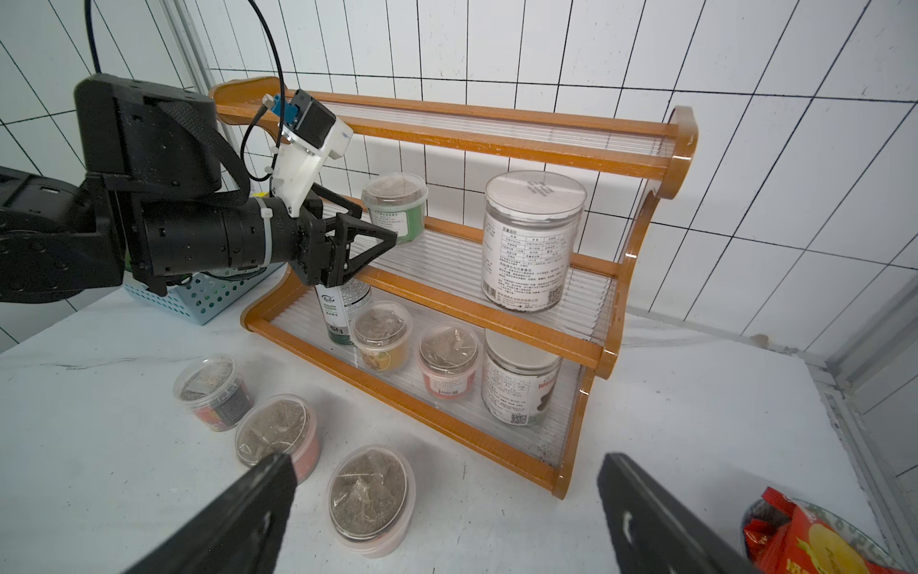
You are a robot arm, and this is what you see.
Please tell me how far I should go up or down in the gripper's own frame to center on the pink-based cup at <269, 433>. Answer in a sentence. It's 185 millimeters down.
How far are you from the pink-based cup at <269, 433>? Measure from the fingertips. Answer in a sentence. I estimate 311 millimeters.
